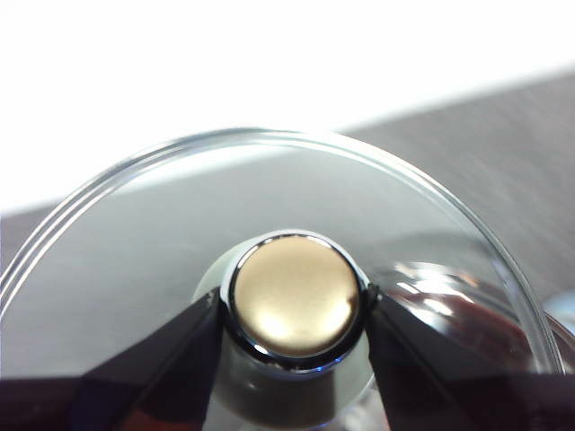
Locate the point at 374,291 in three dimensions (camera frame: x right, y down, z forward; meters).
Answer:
(0.024, 0.023, 0.124)

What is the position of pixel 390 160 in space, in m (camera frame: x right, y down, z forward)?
(0.054, -0.031, 0.228)

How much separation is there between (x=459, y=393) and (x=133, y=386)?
5.7cm

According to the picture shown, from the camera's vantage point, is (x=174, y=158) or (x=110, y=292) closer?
(x=174, y=158)

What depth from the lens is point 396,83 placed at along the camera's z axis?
0.76 meters

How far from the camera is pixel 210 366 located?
0.360 ft

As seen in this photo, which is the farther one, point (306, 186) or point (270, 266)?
point (306, 186)

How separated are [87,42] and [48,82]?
82 mm

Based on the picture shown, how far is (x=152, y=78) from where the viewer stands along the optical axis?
2.026 feet

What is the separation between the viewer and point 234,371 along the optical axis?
0.12m

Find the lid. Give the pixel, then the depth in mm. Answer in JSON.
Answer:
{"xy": [163, 260], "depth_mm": 609}

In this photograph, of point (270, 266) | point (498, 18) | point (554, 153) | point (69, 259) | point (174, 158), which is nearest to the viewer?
point (270, 266)

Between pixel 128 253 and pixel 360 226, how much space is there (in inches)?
14.03

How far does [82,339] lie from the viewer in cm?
51.9

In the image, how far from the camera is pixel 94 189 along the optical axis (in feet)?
0.70

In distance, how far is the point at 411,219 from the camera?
0.62 metres

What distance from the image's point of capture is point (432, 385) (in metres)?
0.08

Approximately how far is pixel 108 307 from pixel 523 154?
2.278ft
